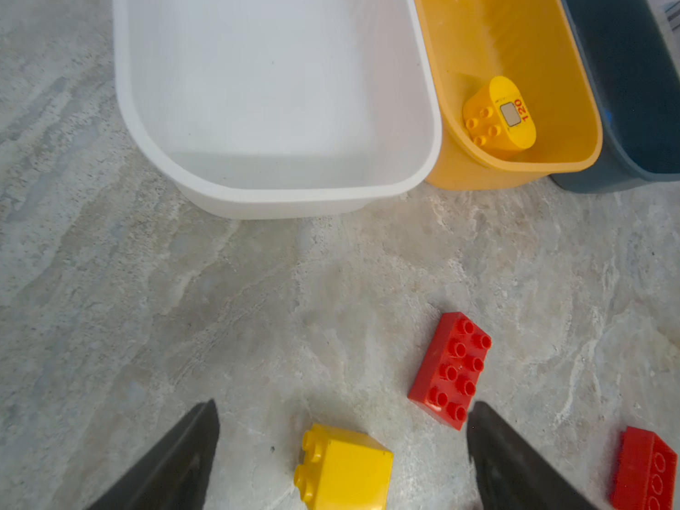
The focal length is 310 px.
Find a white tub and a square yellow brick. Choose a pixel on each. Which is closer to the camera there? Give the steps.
White tub: at (277, 98), depth: about 22.0 cm
Square yellow brick: at (344, 472), depth: about 15.4 cm
Compare the depths: 15.4 < 22.0
Answer: square yellow brick
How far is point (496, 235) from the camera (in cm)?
27.1
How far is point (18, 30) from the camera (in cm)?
17.5
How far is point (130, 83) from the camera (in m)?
0.126
